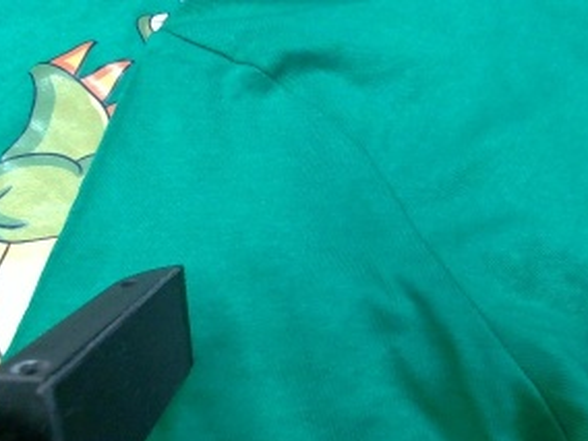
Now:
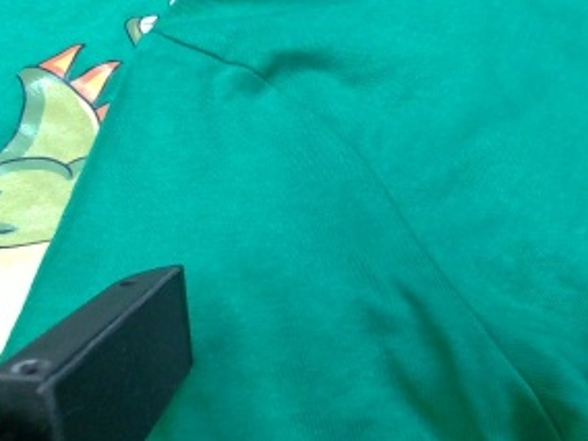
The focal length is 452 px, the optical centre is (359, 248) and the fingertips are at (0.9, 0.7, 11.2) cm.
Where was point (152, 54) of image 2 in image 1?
[161, 53]
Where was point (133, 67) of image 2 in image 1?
[142, 65]
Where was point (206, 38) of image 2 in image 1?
[215, 38]
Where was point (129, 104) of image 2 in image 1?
[137, 101]
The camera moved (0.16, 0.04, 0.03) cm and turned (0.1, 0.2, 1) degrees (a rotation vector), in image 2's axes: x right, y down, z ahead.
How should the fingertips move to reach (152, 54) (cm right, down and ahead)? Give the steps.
Match in image 1: (161, 53)
Lens distortion: small
Without the rotation = (161, 53) rotated by (-0.1, -0.2, -1) degrees = (156, 57)
Parallax in x = 156 - 152 = 4 px, too small to triangulate
Depth by eye ~ 13.6 cm
Right of the camera = (x - centre x) * depth / focal length = (152 - 359) * 13.6 / 452 = -6.2 cm
Down from the camera = (y - centre y) * depth / focal length = (54 - 248) * 13.6 / 452 = -5.8 cm
Offset = (right, down, depth) - fingertips = (-6.2, -5.8, 13.6) - (0.9, 0.7, 11.2) = (-7.1, -6.5, 2.4) cm
Would closing now pinch that exact spot? no
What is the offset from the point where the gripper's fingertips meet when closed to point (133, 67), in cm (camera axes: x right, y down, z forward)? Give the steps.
Match in image 1: (142, 65)
Lens distortion: small
Without the rotation = (142, 65) rotated by (-0.1, -0.2, -1) degrees = (137, 69)
Parallax in x = 137 - 133 = 4 px, too small to triangulate
Depth by eye ~ 13.4 cm
Right of the camera = (x - centre x) * depth / focal length = (133 - 359) * 13.4 / 452 = -6.7 cm
Down from the camera = (y - centre y) * depth / focal length = (67 - 248) * 13.4 / 452 = -5.4 cm
Offset = (right, down, depth) - fingertips = (-6.7, -5.4, 13.4) - (0.9, 0.7, 11.2) = (-7.6, -6.1, 2.2) cm
Would closing now pinch that exact spot? no
